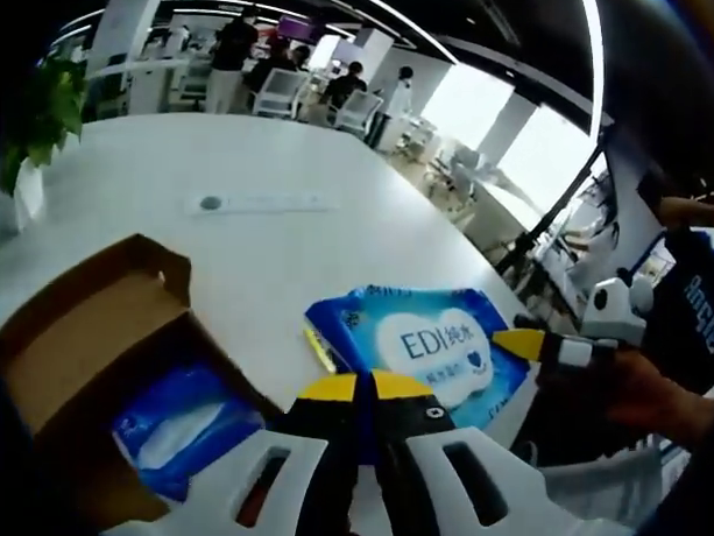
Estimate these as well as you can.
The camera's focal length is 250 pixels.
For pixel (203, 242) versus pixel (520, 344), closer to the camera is pixel (520, 344).
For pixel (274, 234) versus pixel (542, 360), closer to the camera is pixel (542, 360).
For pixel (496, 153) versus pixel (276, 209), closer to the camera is pixel (276, 209).
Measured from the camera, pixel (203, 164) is 42.8 centimeters away.
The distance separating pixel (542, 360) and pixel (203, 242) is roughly 42.6 centimeters.
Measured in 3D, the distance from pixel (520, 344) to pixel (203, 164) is 61.3 centimeters.
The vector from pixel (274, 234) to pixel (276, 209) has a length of 7.3 centimeters.
